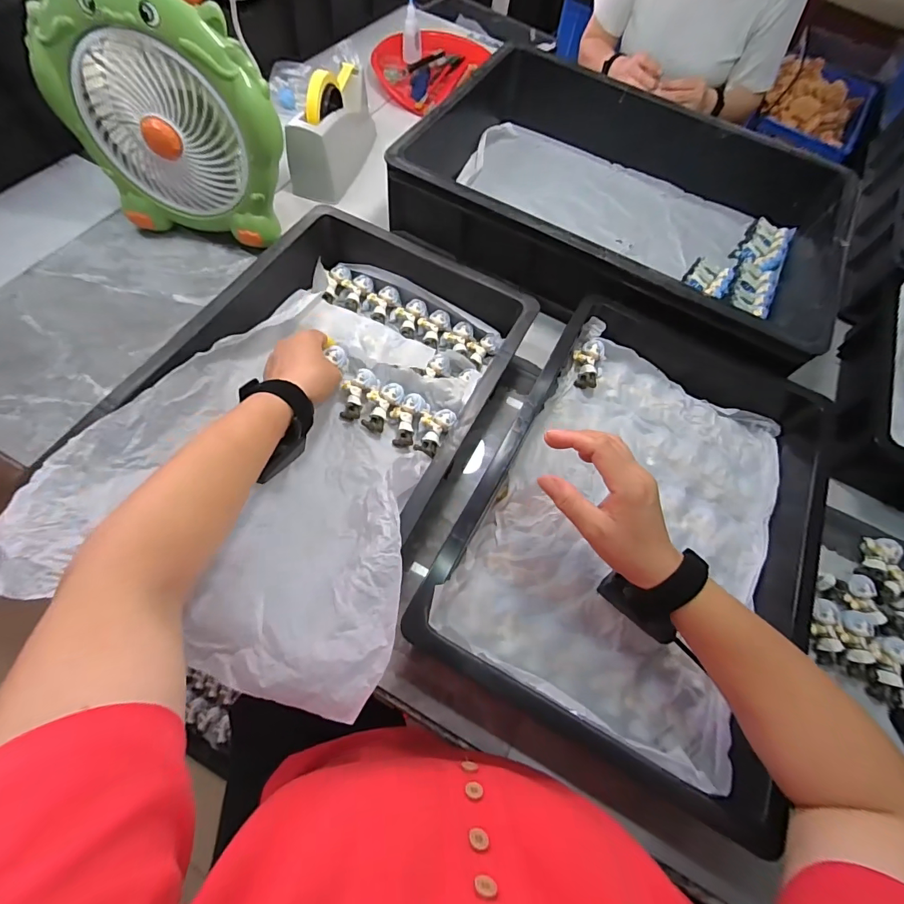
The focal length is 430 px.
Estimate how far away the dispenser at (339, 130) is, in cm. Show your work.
Edges: (361, 68), (298, 196)
Real size ≈ 22.8 cm
Apparent size = sqrt((361 - 298)^2 + (196 - 68)^2) = 143 px
Depth = focal length * real size / apparent size = 430 * 22.8 / 143 = 68.6 cm
